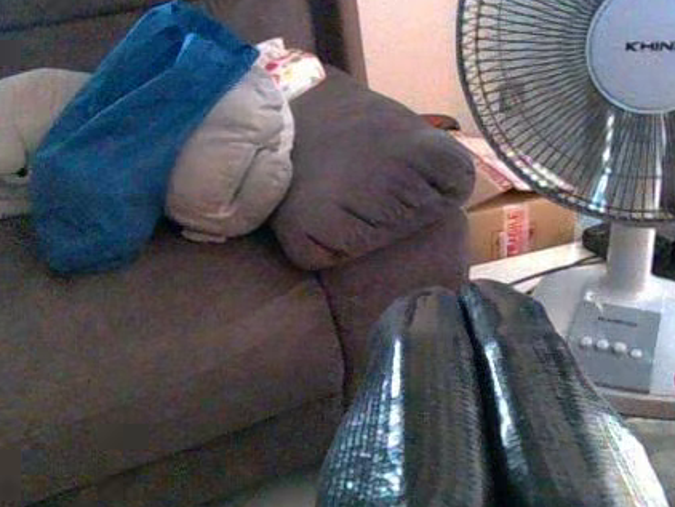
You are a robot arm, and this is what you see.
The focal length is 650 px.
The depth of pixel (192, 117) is 35.0 inches.
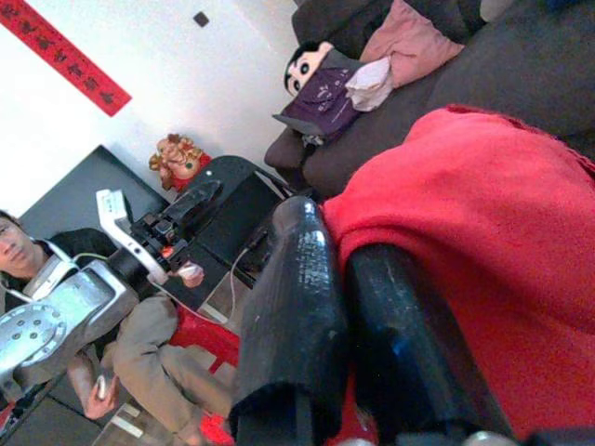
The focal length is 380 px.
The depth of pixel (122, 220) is 15.0 inches.
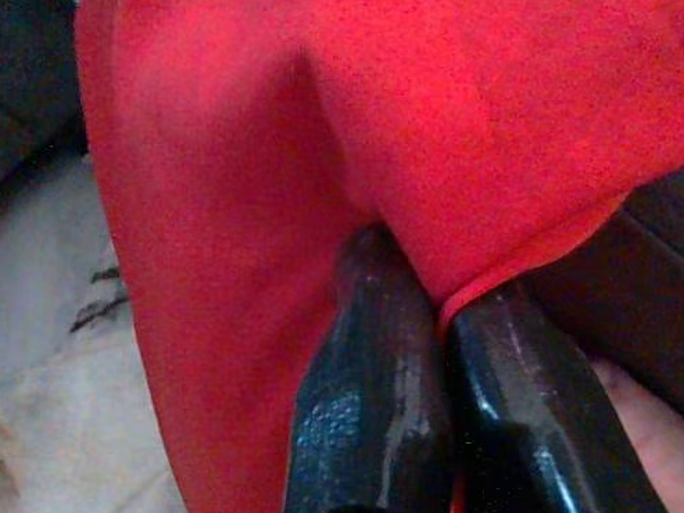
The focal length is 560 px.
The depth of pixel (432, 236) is 2.7 inches.
